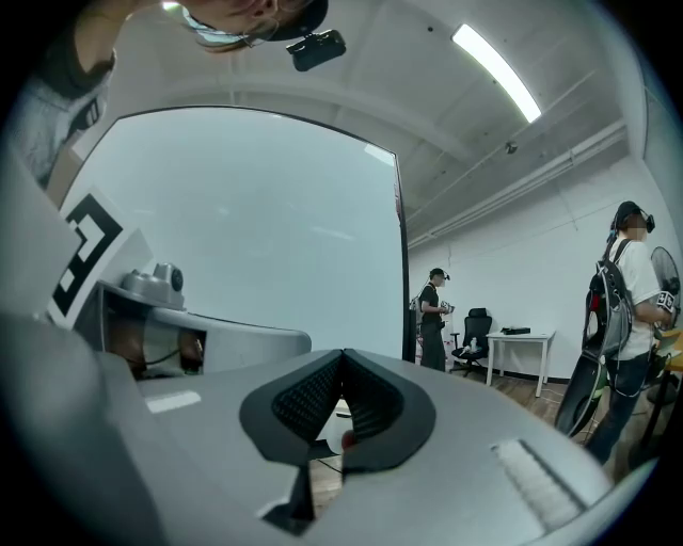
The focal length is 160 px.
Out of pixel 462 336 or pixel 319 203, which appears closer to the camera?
pixel 319 203

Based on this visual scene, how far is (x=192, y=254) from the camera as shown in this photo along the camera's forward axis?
27.8 centimetres

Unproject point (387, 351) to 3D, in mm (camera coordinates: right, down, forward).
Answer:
(117, 211, 384)

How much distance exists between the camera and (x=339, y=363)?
0.099 metres

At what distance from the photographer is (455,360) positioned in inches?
106.30

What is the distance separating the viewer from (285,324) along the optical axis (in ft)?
1.080

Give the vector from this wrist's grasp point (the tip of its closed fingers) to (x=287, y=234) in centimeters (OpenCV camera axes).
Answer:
(-12.1, -13.7, 25.4)

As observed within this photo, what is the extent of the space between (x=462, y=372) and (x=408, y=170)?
3.958m

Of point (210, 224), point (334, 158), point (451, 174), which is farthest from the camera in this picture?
point (451, 174)

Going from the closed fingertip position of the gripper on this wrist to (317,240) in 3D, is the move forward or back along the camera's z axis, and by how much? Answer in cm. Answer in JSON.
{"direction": "forward", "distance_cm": 27.4}

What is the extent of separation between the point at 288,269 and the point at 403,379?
0.329 metres

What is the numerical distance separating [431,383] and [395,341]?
1.217ft

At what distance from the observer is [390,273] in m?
0.421

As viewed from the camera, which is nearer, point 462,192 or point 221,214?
point 221,214

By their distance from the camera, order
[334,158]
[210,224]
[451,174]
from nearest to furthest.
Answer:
1. [210,224]
2. [334,158]
3. [451,174]

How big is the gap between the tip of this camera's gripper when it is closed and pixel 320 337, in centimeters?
26.7

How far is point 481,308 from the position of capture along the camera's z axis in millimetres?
2453

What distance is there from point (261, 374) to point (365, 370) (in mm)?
55

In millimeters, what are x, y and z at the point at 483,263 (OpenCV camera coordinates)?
(2789, -120, 2585)

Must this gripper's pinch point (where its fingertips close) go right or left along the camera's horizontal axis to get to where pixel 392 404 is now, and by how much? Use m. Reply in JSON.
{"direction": "right", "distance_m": 0.029}

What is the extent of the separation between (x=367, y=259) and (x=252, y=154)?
0.428 meters

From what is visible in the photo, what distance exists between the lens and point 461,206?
278.1cm

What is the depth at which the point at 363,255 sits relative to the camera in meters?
0.409

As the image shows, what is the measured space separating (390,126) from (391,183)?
2.519m

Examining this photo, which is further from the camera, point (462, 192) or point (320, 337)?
point (462, 192)

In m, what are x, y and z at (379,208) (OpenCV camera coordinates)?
(0.105, -0.177, 0.440)

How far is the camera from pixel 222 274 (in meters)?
0.299
